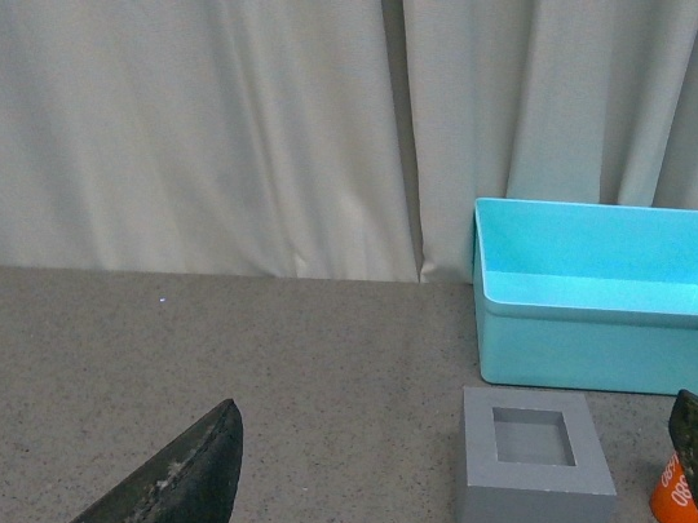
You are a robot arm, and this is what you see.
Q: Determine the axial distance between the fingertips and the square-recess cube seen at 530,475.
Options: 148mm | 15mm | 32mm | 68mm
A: 148mm
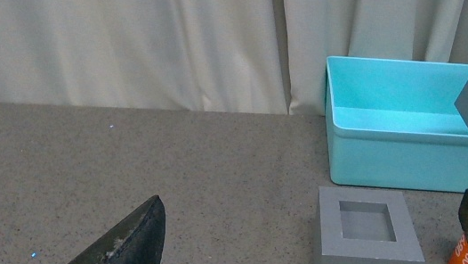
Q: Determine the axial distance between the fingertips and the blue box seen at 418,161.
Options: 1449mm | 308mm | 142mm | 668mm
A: 308mm
